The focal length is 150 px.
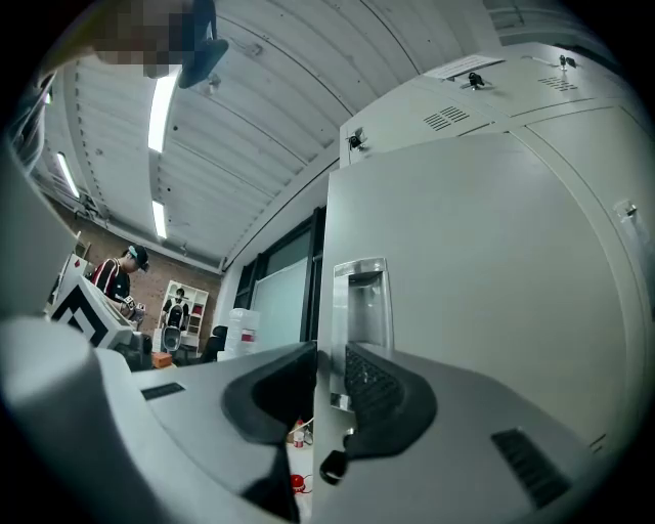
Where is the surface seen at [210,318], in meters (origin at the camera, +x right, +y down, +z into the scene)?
(-3.125, 1.464, 3.350)

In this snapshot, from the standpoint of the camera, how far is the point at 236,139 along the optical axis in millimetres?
1282

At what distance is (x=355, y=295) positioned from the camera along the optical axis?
0.114 m

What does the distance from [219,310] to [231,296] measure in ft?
1.412

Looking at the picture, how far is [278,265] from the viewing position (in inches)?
94.76

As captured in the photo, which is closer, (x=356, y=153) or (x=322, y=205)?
(x=356, y=153)

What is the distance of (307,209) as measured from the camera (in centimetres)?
190.2

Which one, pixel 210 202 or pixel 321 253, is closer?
pixel 321 253

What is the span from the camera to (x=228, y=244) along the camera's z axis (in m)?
3.202

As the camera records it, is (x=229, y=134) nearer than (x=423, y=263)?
No

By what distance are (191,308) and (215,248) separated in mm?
1628

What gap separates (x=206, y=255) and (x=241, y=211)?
2386 mm

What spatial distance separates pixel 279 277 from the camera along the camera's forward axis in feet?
6.937

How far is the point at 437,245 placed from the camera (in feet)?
0.334

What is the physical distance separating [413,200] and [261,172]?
2.134 meters

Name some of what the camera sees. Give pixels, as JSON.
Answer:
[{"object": "locker door", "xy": [492, 287]}]

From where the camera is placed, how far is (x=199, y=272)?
11.508 feet

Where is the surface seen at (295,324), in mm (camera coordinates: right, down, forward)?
(-348, 633, 1500)
